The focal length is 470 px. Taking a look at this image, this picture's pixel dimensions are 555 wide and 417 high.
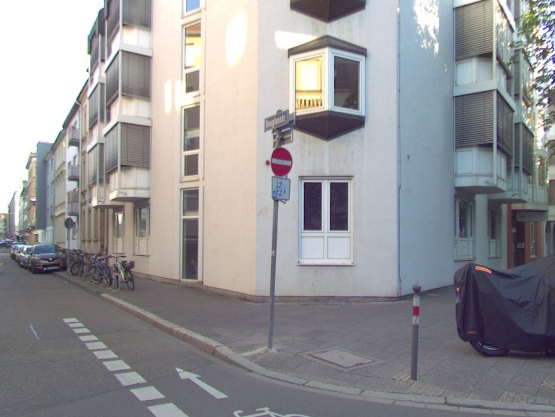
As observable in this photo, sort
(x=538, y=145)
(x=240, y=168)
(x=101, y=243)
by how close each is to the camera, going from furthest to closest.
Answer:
(x=101, y=243) > (x=538, y=145) > (x=240, y=168)

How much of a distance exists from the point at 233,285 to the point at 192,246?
24.0 ft

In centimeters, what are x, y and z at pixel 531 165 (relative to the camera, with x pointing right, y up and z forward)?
(1125, 183, 2052)

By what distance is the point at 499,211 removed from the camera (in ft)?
68.2

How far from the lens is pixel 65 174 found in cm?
4341

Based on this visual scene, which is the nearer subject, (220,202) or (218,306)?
(218,306)

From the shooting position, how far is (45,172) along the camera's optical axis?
59390mm

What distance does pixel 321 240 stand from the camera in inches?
446

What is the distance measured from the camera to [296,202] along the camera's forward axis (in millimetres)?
11327

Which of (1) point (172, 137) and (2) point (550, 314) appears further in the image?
(1) point (172, 137)

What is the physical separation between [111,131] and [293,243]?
1231cm

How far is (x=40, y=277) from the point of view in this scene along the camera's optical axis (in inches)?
958

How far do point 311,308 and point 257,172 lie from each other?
3.44m

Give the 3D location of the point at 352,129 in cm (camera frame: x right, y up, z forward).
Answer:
(183, 186, 1143)

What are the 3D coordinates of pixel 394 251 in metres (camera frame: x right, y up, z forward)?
(2.81, -1.00, 11.17)

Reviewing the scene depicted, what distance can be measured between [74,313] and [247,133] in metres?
5.85

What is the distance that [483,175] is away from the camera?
48.7 ft

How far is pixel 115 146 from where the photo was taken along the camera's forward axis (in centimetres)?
1948

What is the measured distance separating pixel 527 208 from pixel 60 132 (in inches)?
1535

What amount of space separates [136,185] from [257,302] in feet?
33.3

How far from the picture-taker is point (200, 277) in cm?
1571

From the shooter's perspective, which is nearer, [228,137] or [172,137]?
[228,137]

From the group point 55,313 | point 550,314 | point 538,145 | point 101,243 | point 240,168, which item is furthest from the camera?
point 101,243
